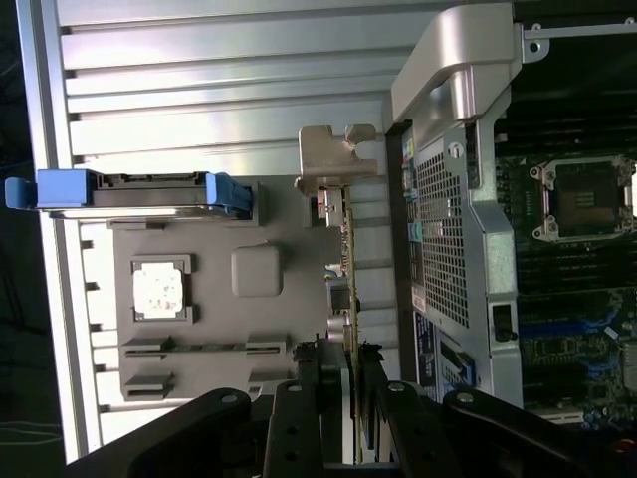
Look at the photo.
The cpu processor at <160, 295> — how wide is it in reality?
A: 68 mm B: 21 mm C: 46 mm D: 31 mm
C
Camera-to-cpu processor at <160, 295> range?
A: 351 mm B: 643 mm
A
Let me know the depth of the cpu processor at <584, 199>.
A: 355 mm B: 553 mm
A
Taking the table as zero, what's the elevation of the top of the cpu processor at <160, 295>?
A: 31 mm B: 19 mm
B
